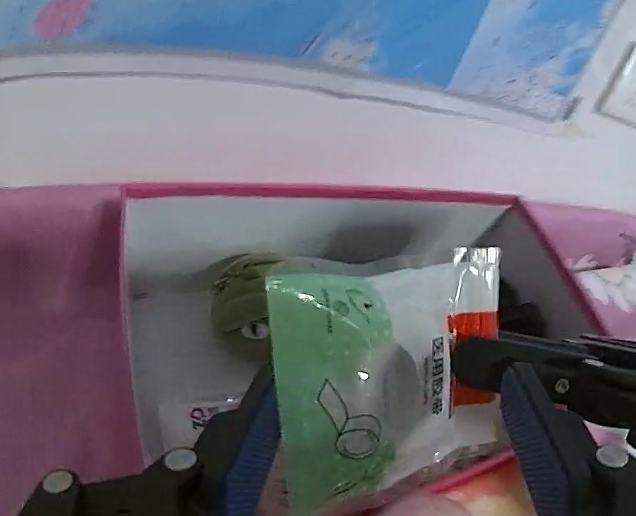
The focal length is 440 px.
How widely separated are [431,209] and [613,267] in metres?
0.416

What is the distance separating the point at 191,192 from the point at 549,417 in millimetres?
205

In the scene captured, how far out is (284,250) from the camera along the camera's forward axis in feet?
0.940

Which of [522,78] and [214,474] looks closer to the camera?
[214,474]

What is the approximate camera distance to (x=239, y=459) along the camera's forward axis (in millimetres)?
79

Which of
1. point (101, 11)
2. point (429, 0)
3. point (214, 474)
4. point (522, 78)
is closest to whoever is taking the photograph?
point (214, 474)

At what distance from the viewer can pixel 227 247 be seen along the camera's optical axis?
0.270 meters

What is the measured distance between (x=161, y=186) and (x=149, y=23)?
10.2cm

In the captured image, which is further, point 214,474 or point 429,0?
point 429,0

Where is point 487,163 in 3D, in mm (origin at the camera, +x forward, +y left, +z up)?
(379, -154, 89)

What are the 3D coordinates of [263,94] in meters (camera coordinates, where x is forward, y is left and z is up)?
(0.281, 0.040, 0.109)

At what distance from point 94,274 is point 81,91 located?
12.7 cm

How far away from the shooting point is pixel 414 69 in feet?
0.956

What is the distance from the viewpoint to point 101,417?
229 mm

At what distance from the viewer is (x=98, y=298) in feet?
0.942

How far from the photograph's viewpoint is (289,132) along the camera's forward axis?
31.0 centimetres

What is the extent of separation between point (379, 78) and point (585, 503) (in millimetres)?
289

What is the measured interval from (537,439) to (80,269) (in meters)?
0.303

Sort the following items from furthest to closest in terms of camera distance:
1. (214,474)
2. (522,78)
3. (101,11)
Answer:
(522,78)
(101,11)
(214,474)

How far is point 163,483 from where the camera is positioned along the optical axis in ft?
0.230

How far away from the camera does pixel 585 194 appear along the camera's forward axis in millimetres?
449

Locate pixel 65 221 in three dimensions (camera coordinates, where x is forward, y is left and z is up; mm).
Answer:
(270, 178, 25)

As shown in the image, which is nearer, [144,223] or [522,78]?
[144,223]
